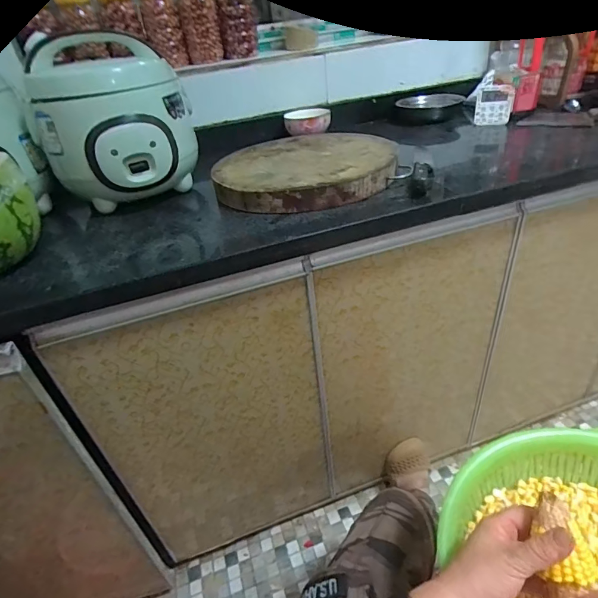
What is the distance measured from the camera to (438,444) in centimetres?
101.6

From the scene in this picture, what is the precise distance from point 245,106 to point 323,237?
0.516 metres

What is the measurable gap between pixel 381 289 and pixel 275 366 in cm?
22.9

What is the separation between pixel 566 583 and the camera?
1.095 ft

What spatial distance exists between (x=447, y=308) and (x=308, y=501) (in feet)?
2.007

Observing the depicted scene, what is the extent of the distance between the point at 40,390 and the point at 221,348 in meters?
0.254

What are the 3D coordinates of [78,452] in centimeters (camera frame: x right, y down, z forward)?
(-34.0, 23.6, 61.0)

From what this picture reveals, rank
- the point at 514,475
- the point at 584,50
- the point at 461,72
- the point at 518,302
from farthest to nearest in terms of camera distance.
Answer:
the point at 461,72 > the point at 584,50 > the point at 518,302 > the point at 514,475

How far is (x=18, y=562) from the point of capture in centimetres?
79.9

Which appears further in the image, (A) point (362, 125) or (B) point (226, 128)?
(A) point (362, 125)

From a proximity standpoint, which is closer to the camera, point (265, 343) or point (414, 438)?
point (265, 343)

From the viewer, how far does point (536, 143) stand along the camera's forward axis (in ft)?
3.187

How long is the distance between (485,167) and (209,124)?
666mm

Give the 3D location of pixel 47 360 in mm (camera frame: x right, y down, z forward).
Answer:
(-345, 84, 544)

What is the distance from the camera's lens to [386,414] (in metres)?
0.904

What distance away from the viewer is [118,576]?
887mm

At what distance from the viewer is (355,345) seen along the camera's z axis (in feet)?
2.431

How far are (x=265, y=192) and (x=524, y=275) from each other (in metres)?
0.544

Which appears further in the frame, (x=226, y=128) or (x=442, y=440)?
(x=442, y=440)

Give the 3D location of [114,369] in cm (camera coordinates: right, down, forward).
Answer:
(-27.7, 10.6, 59.4)

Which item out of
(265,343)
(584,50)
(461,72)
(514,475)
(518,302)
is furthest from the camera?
(461,72)

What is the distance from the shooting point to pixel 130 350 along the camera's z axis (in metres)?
0.586

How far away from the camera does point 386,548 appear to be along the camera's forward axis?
53.5 centimetres
